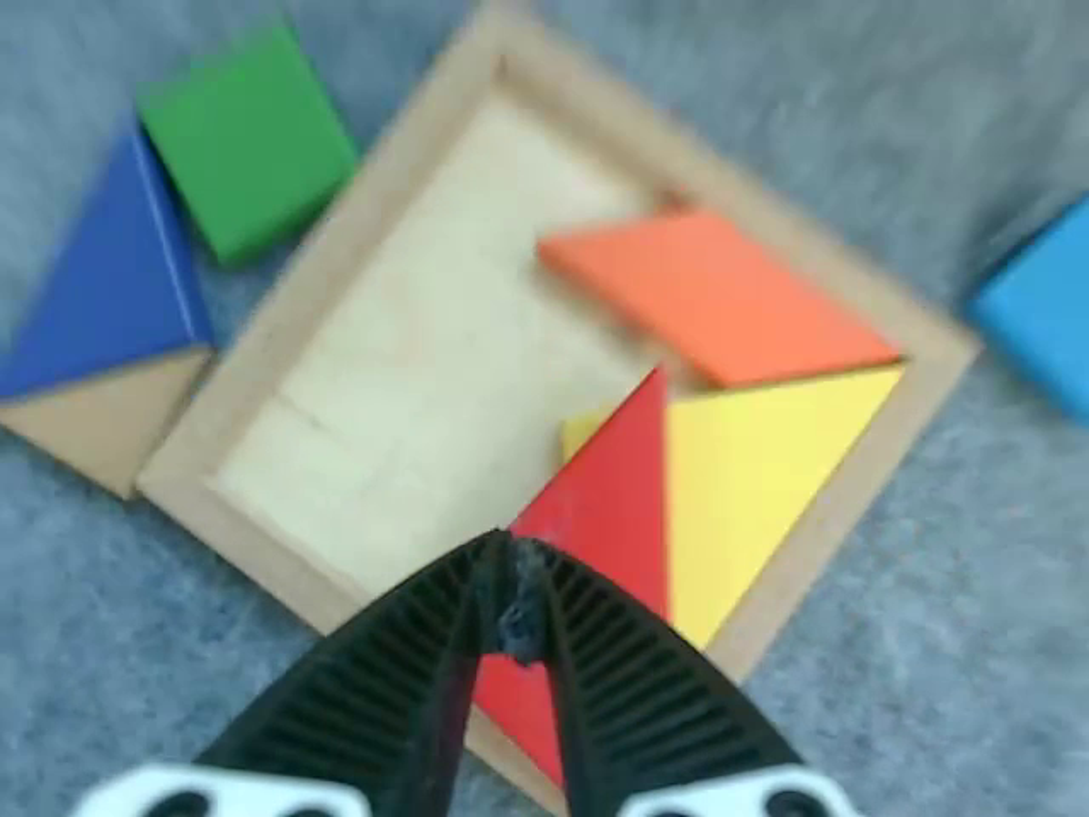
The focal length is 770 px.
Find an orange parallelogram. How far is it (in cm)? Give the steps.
Position in the image: (715, 288)
Edges: (678, 357), (758, 244)
Apparent size = √((758 - 678)² + (357 - 244)²) = 138 px
Real size ≈ 3.3 cm
Depth = focal length × real size / apparent size = 770 × 3.3 / 138 = 18.4 cm
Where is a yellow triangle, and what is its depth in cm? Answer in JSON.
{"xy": [764, 460], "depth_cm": 17.5}
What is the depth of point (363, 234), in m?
0.187
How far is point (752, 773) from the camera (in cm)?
7.9
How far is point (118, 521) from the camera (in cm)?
18.0
